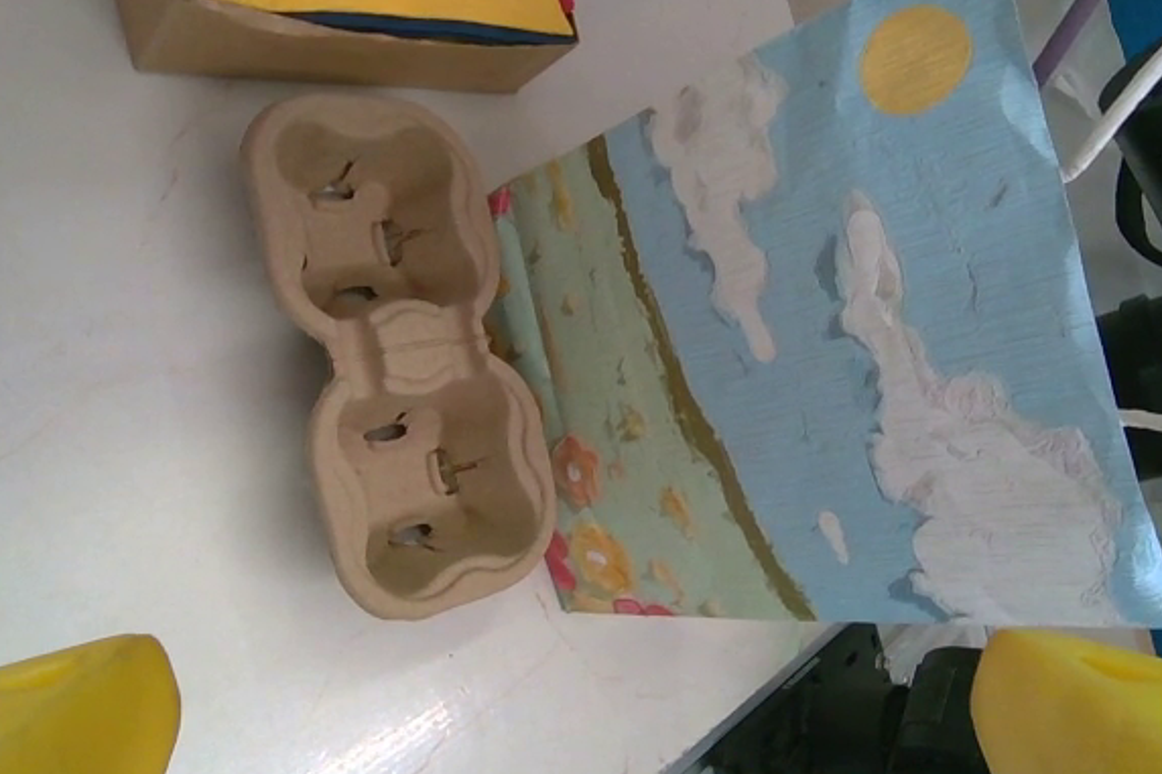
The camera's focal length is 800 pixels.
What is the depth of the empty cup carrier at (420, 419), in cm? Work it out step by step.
Physical span ≈ 21.0 cm
Opposite edges: (346, 97), (464, 604)
Apparent span = √((464 − 346)² + (604 − 97)²) = 521 px
Depth = focal length × physical span ÷ apparent span = 800 × 21.0 ÷ 521 = 32.2 cm
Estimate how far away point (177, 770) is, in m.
0.286
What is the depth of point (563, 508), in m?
0.376
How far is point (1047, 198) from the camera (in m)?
0.210
